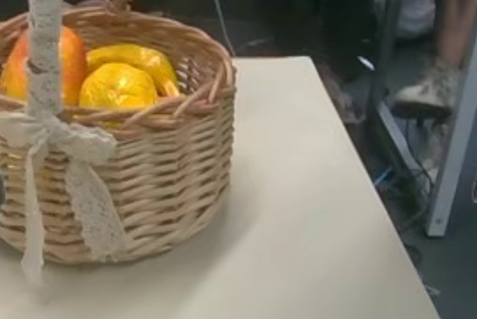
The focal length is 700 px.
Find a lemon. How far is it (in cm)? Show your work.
Position in the image: (113, 87)
Edge pixels: (83, 85), (154, 85)
Size in pixels = 154 − 83 = 71 px
Real size ≈ 4.7 cm
Depth = focal length × real size ÷ size in pixels = 700 × 4.7 ÷ 71 = 46.3 cm
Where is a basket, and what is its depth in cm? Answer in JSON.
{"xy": [104, 185], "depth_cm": 37.7}
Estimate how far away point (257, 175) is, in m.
0.504
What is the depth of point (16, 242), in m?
0.411
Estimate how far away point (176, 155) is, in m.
0.395
